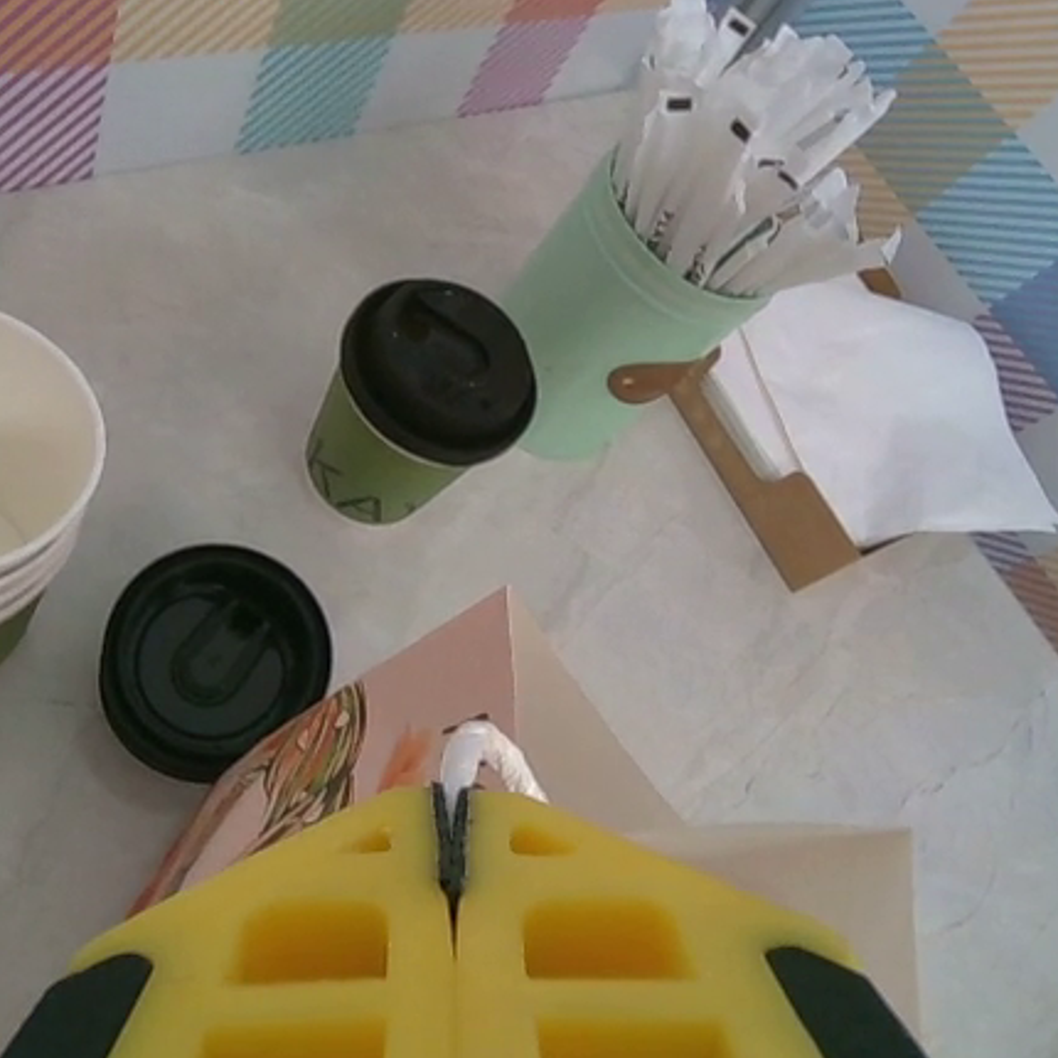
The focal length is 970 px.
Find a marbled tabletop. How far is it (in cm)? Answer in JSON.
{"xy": [168, 257], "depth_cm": 51.6}
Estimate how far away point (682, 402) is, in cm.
62.1
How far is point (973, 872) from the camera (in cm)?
55.2
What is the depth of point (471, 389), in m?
0.400
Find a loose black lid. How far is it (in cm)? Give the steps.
Pixel: (217, 658)
Endpoints: (110, 726), (302, 580)
Size in pixels = √((302 − 110)² + (726 − 580)²) = 241 px
True size ≈ 9.3 cm
Depth = focal length × true size ÷ size in pixels = 970 × 9.3 ÷ 241 = 37.4 cm
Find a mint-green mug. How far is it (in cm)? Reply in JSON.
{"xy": [621, 330], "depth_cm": 46.8}
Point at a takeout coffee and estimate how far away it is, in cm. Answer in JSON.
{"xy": [424, 402], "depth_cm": 38.7}
